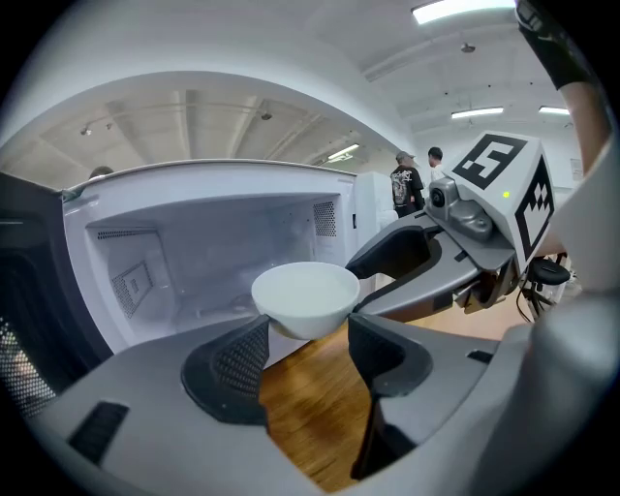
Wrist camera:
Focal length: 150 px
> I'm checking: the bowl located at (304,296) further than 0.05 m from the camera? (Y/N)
Y.
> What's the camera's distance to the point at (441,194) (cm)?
9.6 cm.
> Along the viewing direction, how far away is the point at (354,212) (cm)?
22.7 cm.
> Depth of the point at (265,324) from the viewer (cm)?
8.3 cm.
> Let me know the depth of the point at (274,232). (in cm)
39.3 cm.
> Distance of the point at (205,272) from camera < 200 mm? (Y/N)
N.
